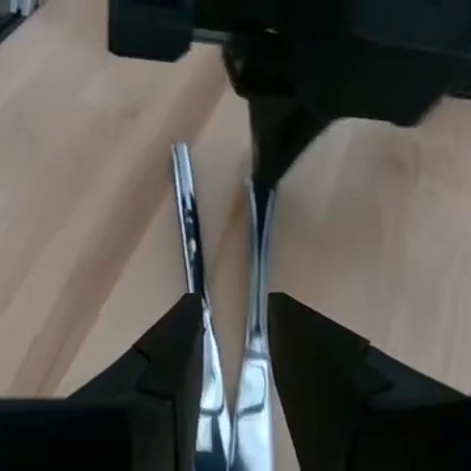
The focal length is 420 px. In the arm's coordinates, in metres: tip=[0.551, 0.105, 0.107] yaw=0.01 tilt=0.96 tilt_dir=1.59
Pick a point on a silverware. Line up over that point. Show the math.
Silverware: at (212, 420)
Going straight down, the gripper lands at: (219, 403)
Gap right in the image ≈ -0.004 m
Gap up in the image ≈ -0.007 m
Image right, in the arm's axes = (cos(yaw), sin(yaw)) = (cos(0.01), sin(0.01)) = (1.000, 0.010)
Image up, in the arm's axes = (-sin(yaw), cos(yaw)) = (-0.010, 1.000)
Move = gap right × image right + gap up × image up = -0.004 × (1.000, 0.010) + (-0.007) × (-0.010, 1.000) = (-0.004, -0.007) m
Goal = tip + move = (0.551, 0.105) + (-0.004, -0.007) = (0.547, 0.098) m
Length of the move = √((-0.004)² + (-0.007)²) = 0.008 m
Already lined up (within 0.02 m)? 0.008 < 0.02, so yes
